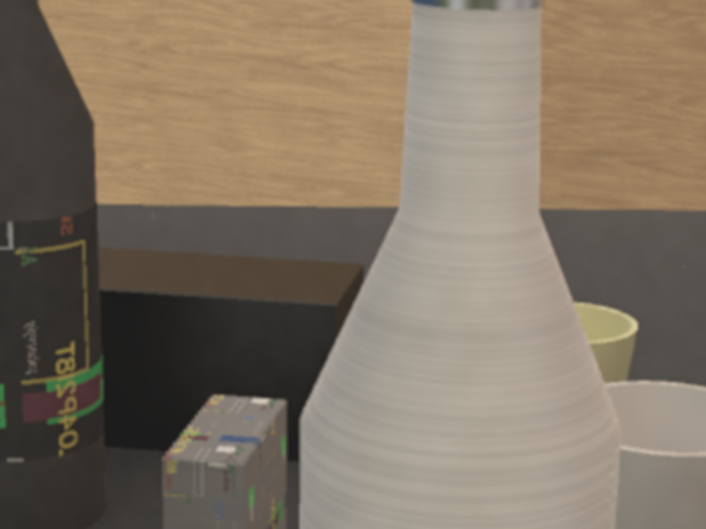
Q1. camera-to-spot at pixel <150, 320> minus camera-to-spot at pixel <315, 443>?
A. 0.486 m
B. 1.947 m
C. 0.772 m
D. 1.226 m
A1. A

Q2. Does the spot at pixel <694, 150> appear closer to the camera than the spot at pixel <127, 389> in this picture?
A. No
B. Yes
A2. A

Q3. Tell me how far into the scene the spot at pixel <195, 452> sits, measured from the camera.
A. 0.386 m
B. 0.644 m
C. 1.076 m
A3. B

